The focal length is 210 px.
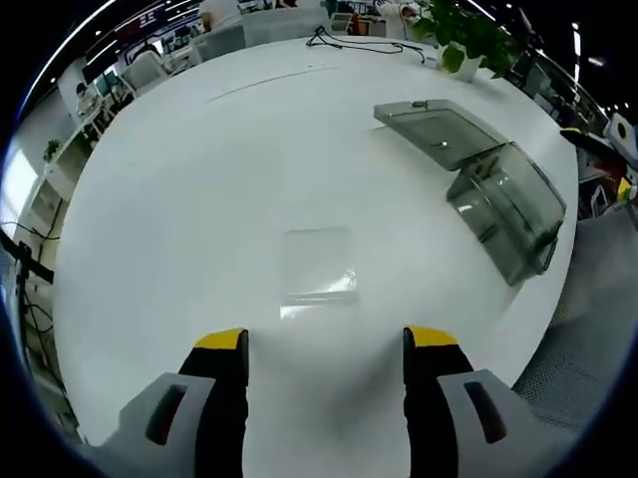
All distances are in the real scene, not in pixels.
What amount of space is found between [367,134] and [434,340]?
21.4 cm

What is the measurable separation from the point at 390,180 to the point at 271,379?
0.187 m

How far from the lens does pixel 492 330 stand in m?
0.117

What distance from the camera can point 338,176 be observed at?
0.605ft

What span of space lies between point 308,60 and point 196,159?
416 mm

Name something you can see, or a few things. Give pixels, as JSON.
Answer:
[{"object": "flat clear plastic sheet", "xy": [316, 268]}]

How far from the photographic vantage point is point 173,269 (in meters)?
0.142

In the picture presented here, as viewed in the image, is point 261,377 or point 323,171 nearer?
point 261,377

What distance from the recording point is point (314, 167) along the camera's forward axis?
7.48 inches

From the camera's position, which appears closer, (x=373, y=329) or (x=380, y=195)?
(x=373, y=329)

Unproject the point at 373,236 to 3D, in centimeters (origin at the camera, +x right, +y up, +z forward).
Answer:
(3.7, 0.1, 15.6)

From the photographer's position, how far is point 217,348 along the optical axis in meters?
0.081

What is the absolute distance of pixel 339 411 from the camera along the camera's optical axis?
0.099 metres

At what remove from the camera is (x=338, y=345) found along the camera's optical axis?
0.120m

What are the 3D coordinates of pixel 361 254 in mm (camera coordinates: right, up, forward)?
(27, -12, 149)

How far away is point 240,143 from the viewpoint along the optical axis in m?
0.213

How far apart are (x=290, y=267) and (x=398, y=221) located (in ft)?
0.300

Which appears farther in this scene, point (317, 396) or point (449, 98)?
point (449, 98)
